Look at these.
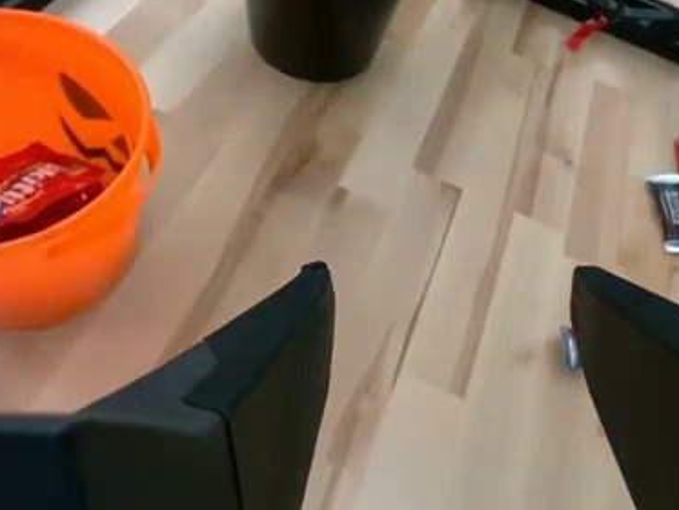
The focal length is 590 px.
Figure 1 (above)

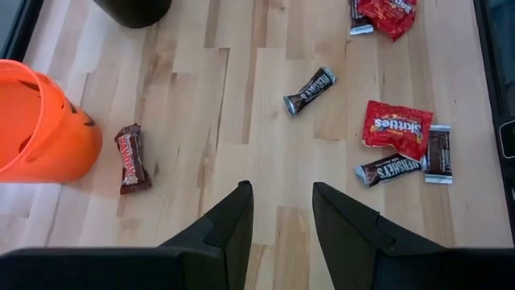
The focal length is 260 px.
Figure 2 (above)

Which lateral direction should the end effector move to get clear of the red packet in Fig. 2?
Left
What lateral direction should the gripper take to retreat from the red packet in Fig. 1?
Right
